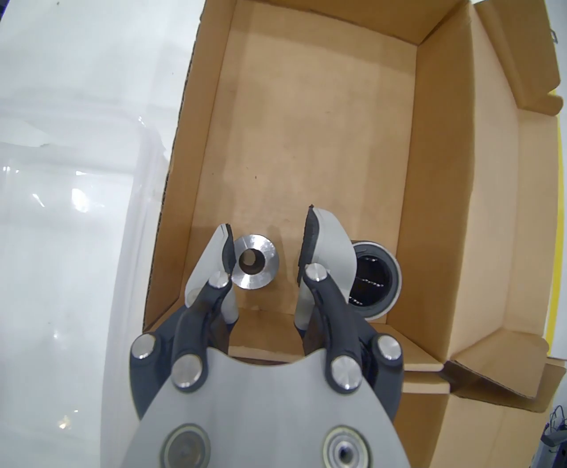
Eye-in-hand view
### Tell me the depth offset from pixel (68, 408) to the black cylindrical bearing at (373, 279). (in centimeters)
-3 centimeters.

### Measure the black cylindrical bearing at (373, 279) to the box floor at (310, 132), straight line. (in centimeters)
15 centimeters.

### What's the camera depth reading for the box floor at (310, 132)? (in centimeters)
20 centimeters.

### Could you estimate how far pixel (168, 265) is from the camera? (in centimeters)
15 centimeters.

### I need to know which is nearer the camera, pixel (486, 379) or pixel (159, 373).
Pixel (159, 373).

